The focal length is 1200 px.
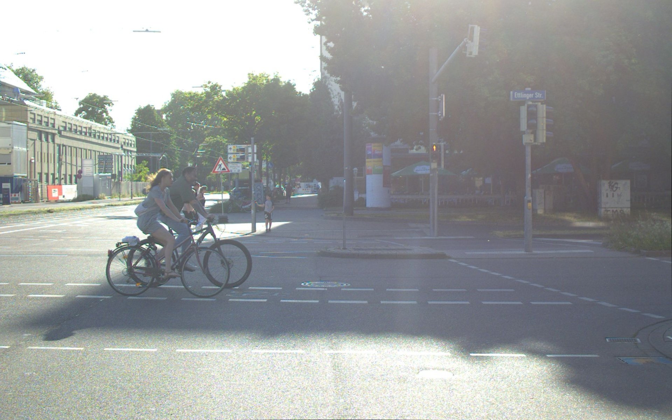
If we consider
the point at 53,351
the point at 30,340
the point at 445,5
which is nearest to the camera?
the point at 53,351

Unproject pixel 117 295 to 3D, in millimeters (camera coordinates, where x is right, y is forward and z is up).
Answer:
(-3011, 16715, -1238)

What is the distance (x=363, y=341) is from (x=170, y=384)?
10.7 ft

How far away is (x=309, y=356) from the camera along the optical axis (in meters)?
11.4

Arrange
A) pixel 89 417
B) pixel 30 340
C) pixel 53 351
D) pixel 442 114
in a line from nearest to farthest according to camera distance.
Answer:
pixel 89 417
pixel 53 351
pixel 30 340
pixel 442 114

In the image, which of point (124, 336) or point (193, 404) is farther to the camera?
point (124, 336)

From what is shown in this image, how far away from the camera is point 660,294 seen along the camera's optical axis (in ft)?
58.2

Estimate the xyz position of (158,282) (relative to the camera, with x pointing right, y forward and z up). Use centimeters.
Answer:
(-246, 1683, -107)

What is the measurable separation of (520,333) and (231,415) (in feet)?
19.2

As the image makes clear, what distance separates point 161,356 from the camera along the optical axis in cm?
1114

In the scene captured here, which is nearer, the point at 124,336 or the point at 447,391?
the point at 447,391

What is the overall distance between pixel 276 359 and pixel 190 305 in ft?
16.1

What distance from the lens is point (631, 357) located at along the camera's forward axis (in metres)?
11.5

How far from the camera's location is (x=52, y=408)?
839 cm

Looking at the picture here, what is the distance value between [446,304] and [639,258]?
346 inches

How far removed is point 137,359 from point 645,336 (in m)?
5.64

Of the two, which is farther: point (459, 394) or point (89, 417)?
point (459, 394)

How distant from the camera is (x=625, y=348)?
479 inches

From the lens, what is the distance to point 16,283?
18518mm

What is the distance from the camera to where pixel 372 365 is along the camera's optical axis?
10718 mm

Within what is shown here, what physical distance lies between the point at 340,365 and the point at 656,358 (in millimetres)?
3162

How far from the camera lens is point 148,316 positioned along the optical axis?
14.3 m

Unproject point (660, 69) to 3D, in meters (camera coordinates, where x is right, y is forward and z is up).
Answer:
(11.44, 41.96, 4.72)
